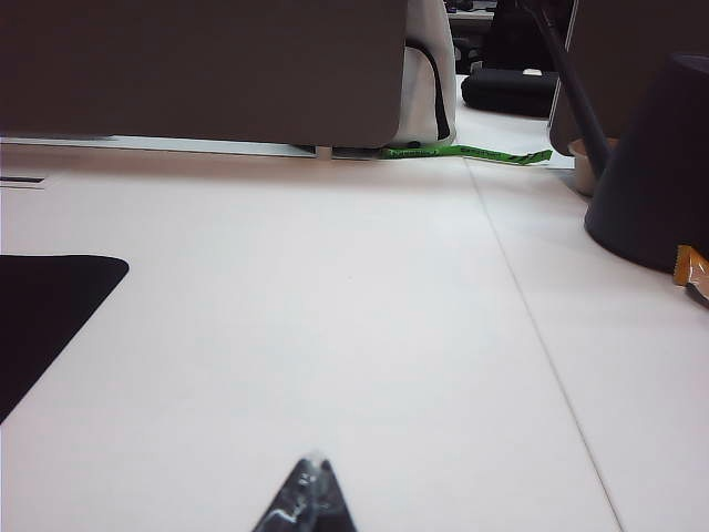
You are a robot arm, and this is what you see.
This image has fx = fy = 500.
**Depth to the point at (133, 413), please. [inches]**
11.7 inches.

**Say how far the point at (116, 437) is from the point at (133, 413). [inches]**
0.7 inches.

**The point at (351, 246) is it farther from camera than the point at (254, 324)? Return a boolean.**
True

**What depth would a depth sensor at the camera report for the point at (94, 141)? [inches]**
29.0 inches.

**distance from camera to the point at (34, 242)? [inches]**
18.6 inches.

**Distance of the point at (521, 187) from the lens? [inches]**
25.4 inches.

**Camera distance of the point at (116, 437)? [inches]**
11.1 inches.

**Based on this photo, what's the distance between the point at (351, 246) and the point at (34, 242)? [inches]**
11.6 inches.

